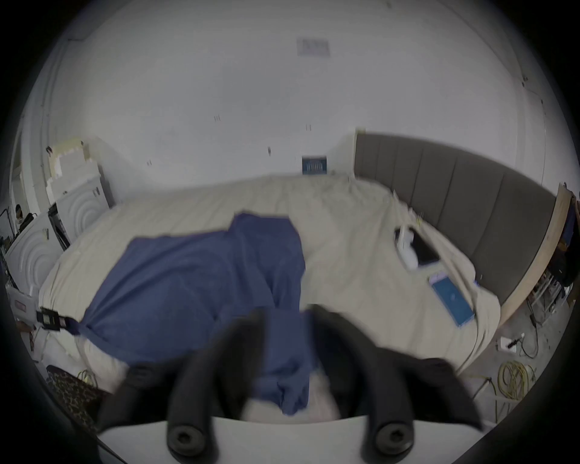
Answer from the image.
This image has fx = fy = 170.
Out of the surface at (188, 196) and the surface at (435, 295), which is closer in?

The surface at (435, 295)

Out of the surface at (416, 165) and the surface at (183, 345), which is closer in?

The surface at (183, 345)

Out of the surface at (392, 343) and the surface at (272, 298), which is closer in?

The surface at (392, 343)

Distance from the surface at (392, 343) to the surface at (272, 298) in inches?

9.8 in

